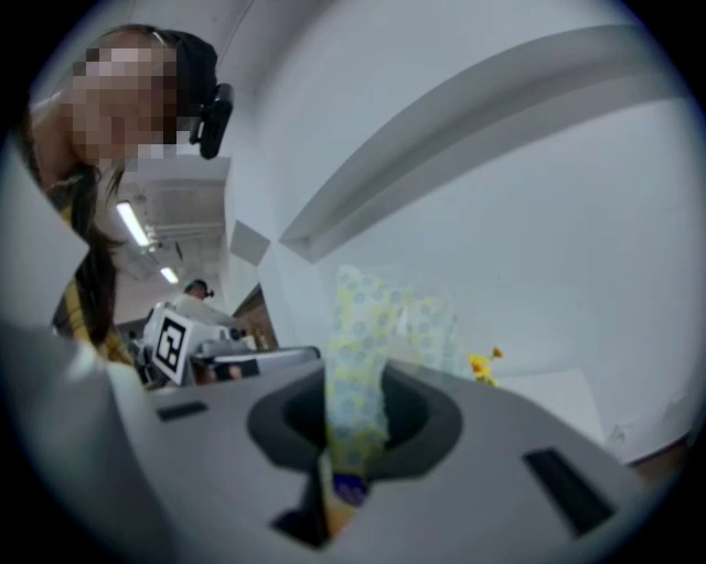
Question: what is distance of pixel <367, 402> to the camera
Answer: Approx. 8 cm

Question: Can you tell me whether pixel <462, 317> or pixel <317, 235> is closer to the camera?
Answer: Pixel <462, 317>

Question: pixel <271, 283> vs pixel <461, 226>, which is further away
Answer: Pixel <271, 283>

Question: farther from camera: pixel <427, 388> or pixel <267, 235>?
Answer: Pixel <267, 235>

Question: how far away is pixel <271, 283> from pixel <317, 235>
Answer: Approx. 35 cm

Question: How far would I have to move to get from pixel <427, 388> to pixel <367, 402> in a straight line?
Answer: Approx. 4 cm

